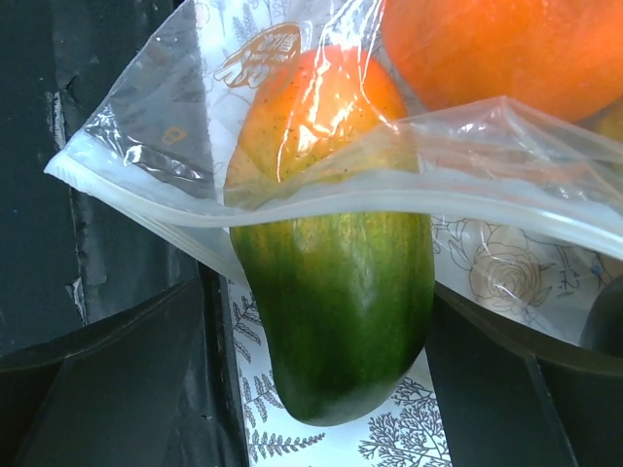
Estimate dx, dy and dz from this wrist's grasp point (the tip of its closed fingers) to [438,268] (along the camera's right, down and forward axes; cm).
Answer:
(5.1, -0.7, 0.2)

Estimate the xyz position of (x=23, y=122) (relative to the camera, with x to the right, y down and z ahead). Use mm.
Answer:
(-141, -57, 185)

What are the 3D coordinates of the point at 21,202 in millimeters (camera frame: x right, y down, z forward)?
(-145, -17, 189)

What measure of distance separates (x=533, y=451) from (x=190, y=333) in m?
0.105

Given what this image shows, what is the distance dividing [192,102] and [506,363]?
15.1 centimetres

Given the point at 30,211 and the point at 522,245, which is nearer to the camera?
the point at 522,245

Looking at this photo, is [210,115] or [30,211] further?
[30,211]

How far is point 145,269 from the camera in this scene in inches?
7.01

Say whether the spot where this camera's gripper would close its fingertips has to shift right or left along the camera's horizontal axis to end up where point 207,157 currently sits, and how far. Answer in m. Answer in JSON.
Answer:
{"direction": "left", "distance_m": 0.043}

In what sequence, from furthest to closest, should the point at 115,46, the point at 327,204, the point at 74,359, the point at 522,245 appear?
the point at 115,46 > the point at 522,245 > the point at 327,204 > the point at 74,359

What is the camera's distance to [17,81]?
0.184 metres

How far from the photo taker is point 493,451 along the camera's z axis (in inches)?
3.39

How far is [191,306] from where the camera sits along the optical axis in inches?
5.30

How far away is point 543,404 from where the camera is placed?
0.067m

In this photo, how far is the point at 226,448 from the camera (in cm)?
17.6

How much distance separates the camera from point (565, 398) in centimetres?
6.1

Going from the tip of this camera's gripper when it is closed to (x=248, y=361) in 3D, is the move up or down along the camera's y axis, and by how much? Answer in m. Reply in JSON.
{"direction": "down", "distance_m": 0.036}

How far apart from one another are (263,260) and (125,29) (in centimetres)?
14.2

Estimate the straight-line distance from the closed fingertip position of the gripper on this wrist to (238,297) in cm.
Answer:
3.7

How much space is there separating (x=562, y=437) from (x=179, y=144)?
0.158m

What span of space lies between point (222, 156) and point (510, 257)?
122mm

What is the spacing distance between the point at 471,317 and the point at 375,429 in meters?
0.087

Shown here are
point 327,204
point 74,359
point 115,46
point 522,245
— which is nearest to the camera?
point 74,359

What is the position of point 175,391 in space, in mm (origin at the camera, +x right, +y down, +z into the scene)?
(-43, 49, 120)

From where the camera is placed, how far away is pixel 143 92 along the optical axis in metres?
0.169

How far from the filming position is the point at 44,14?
0.588 ft
